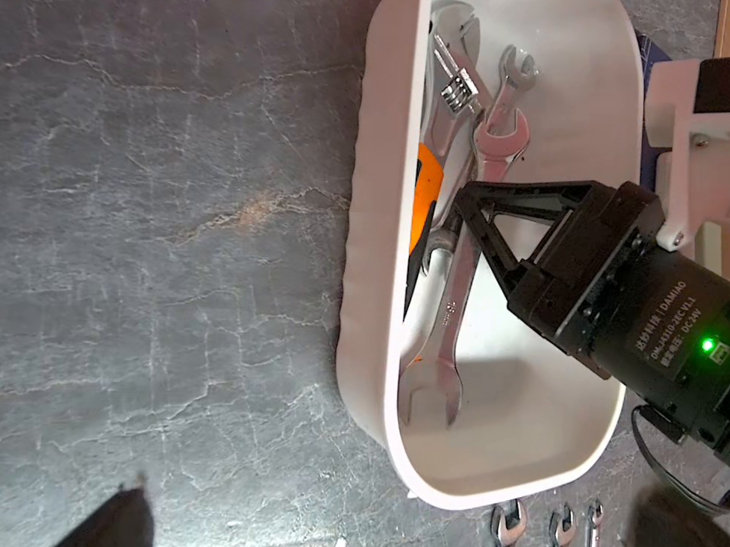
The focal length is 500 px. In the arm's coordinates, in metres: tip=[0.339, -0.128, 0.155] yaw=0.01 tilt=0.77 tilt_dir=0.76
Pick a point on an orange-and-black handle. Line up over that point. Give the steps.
Orange-and-black handle: pixel (430, 172)
Going straight down, the gripper lands at: (192, 361)
Offset right in the image ≈ 0.120 m
Offset up in the image ≈ 0.083 m
Image right, in the arm's axes = (cos(yaw), sin(yaw)) = (cos(0.01), sin(0.01)) = (1.000, 0.010)
Image up, in the arm's axes = (-sin(yaw), cos(yaw)) = (-0.010, 1.000)
Move = offset right × image right + offset up × image up = 0.120 × (1.000, 0.010) + 0.083 × (-0.010, 1.000) = (0.119, 0.084) m
New position = tip + move = (0.339, -0.128) + (0.119, 0.084) = (0.458, -0.044) m
Length of the move = √(0.119² + 0.084²) = 0.146 m
Lined up before the move (within 0.02 m)? 0.146 ≥ 0.02, so no
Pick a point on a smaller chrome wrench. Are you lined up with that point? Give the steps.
Smaller chrome wrench: pixel (594, 511)
Going straight down, the gripper lands at: (192, 361)
Offset right in the image ≈ 0.287 m
Offset up in the image ≈ -0.142 m
Image right, in the arm's axes = (cos(yaw), sin(yaw)) = (cos(0.01), sin(0.01)) = (1.000, 0.010)
Image up, in the arm's axes = (-sin(yaw), cos(yaw)) = (-0.010, 1.000)
Move = offset right × image right + offset up × image up = 0.287 × (1.000, 0.010) + (-0.142) × (-0.010, 1.000) = (0.288, -0.139) m
New position = tip + move = (0.339, -0.128) + (0.288, -0.139) = (0.627, -0.267) m
Length of the move = √(0.288² + (-0.139)²) = 0.320 m
Lined up (within 0.02 m)? 0.320 ≥ 0.02, so no
